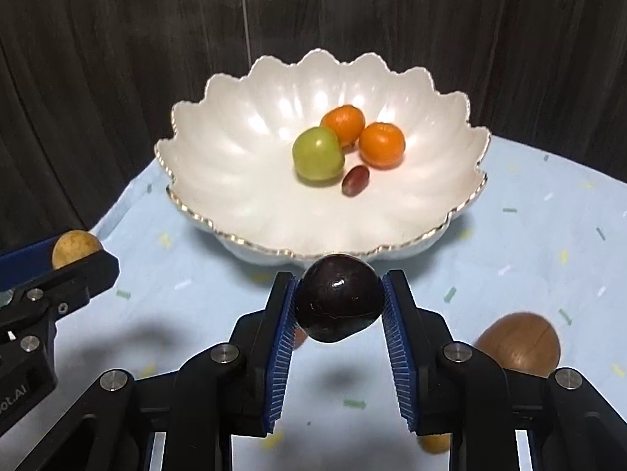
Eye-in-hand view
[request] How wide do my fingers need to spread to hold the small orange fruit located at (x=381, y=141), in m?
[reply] ~0.043 meters.
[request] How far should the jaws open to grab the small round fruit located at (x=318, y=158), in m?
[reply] ~0.042 meters.
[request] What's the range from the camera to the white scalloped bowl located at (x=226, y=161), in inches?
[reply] ~13.9 inches.
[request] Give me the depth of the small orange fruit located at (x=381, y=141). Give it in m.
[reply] ~0.342 meters.
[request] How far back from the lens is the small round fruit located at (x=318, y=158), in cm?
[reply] ~31.8 centimeters.
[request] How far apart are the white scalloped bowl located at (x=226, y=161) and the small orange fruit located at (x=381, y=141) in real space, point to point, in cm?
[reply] ~15.0 centimeters.
